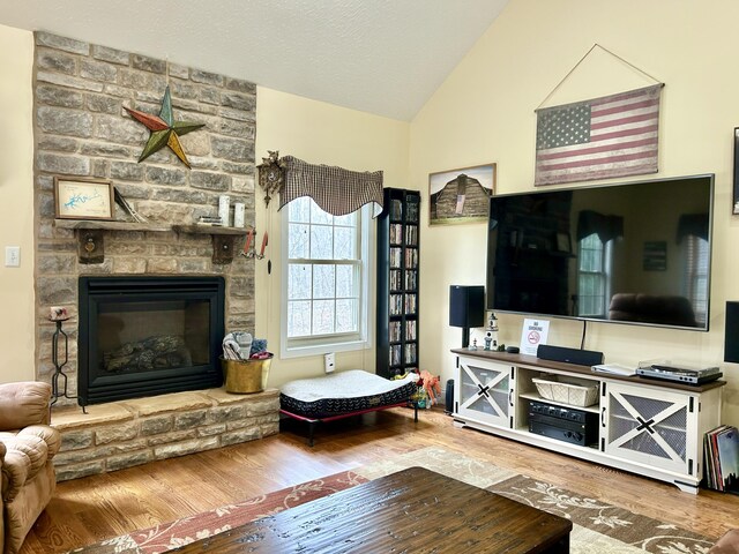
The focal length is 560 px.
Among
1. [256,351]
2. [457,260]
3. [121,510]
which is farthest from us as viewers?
[457,260]

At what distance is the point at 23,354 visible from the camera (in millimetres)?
3387

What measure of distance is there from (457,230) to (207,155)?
2214mm

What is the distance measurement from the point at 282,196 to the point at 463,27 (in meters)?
2.04

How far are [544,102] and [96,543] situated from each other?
159 inches

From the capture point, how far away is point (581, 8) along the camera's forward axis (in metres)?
4.10

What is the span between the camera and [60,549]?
2.42 meters

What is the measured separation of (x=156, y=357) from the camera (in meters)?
3.94

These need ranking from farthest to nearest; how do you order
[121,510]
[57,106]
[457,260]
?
1. [457,260]
2. [57,106]
3. [121,510]

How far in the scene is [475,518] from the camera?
77.6 inches

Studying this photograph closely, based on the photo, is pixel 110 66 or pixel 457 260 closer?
pixel 110 66

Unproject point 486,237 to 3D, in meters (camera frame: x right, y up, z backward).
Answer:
(0.99, 0.34, -4.75)

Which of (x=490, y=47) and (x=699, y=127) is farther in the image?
(x=490, y=47)

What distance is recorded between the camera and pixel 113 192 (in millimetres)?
3598

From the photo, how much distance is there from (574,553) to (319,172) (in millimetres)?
3264

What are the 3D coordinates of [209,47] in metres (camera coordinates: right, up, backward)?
(-1.11, 1.58, -3.88)

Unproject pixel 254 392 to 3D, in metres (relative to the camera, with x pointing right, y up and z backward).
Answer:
(-0.81, -0.82, -3.96)

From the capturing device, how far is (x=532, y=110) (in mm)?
4398

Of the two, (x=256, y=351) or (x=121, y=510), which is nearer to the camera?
(x=121, y=510)

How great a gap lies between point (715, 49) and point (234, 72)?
10.5 feet

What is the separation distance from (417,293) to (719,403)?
2621mm

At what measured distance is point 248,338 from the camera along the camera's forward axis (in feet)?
13.2

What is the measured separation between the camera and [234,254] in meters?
4.20
